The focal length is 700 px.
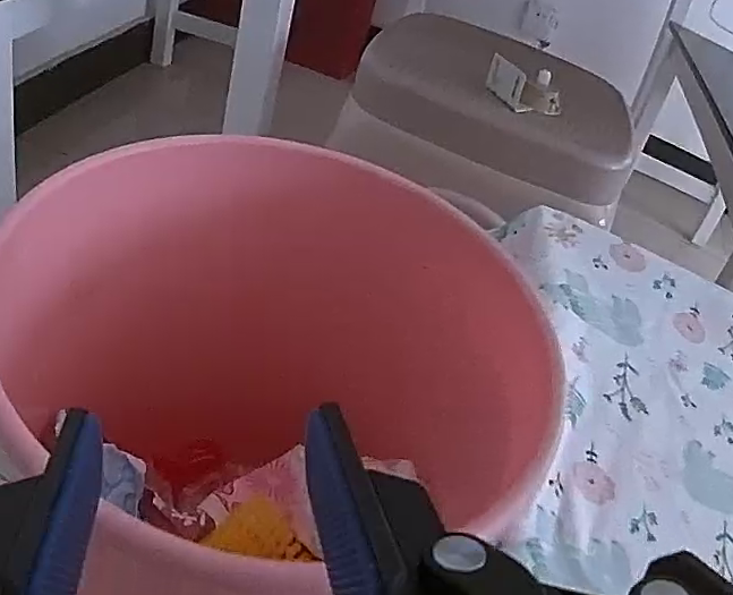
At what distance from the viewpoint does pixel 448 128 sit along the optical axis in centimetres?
57.9

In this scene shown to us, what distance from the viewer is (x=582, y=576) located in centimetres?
24.0

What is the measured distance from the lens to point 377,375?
35.5 cm

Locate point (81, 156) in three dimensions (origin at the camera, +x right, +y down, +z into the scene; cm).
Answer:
(-52.4, -26.1, 120.0)

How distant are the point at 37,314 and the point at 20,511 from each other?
0.20 metres

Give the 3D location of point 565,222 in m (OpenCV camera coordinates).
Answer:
(0.122, -0.043, 0.411)

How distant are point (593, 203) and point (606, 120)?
11.1 cm

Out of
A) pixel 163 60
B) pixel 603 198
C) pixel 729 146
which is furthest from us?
pixel 163 60

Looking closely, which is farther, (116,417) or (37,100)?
(37,100)

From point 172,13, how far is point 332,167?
1.39 metres

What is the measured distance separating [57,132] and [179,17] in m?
0.48

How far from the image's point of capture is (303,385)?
0.38m

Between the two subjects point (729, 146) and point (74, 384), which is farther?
point (729, 146)

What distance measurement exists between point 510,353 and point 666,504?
101 millimetres

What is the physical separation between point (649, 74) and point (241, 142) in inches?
56.80

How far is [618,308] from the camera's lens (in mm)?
375

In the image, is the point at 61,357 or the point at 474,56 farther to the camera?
the point at 474,56

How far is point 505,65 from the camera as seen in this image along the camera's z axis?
22.88 inches

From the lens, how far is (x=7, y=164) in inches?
29.28

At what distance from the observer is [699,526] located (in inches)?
10.85

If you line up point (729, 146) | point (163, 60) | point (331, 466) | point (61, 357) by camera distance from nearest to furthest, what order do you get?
point (331, 466) < point (61, 357) < point (729, 146) < point (163, 60)

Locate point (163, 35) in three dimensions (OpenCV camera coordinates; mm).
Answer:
(-463, -620, 1518)

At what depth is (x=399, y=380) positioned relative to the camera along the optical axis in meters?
0.35
